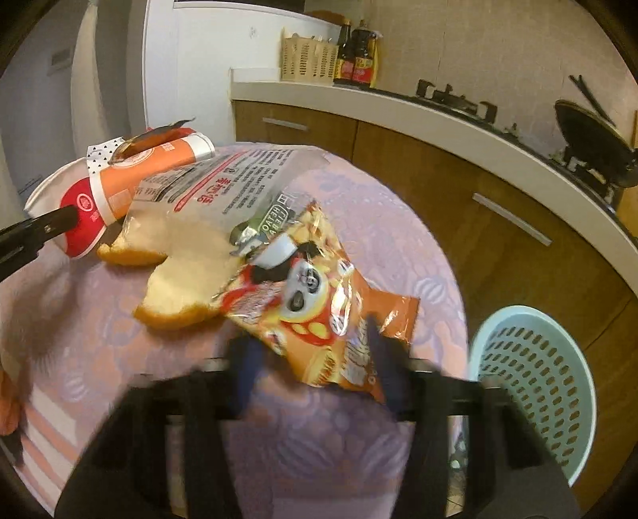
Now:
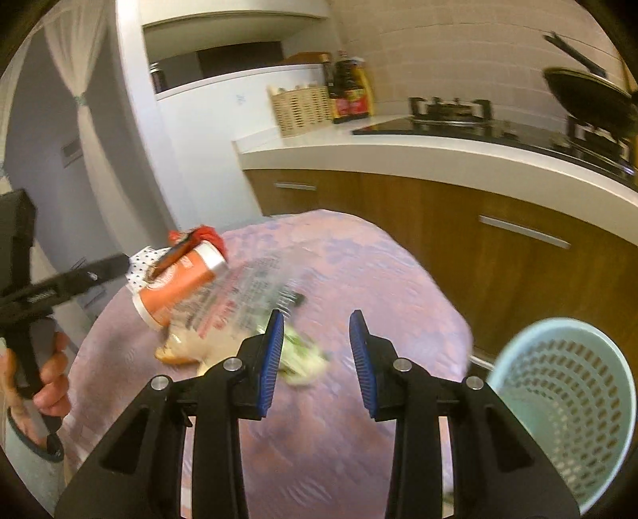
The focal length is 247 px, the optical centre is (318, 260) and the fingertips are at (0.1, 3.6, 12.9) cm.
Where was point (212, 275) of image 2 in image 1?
[195, 160]
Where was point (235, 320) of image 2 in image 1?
[227, 196]
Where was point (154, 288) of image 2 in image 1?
[122, 166]
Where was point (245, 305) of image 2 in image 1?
[242, 184]
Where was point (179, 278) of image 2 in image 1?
[155, 160]
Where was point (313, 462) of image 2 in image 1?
[306, 426]
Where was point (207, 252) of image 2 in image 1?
[195, 141]
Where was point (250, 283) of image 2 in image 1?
[249, 166]
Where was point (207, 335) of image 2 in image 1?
[187, 207]
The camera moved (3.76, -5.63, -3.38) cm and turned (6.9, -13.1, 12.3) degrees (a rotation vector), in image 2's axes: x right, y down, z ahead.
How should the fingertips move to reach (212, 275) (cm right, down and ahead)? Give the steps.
Same point in image 1: (195, 160)
Lens distortion: too large to triangulate
Depth ~ 24.4 cm
Right of the camera ~ -11.2 cm
Down from the camera ~ 1.6 cm
From the fingertips = (right, down, depth) - fingertips = (-11.2, 1.6, 24.4) - (0.1, 3.6, 12.9) = (-11.3, -2.0, 11.5) cm
Would the fingertips close on that exact spot? no
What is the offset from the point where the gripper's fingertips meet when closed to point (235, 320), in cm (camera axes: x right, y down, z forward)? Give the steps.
Same point in image 1: (227, 196)
Lens distortion: too large to triangulate
Depth ~ 17.3 cm
Right of the camera ~ -6.2 cm
Down from the camera ~ 4.5 cm
From the fingertips = (right, down, depth) - fingertips = (-6.2, 4.5, 17.3) - (0.1, 3.6, 12.9) = (-6.3, 0.9, 4.4) cm
Would the fingertips close on that exact spot? no
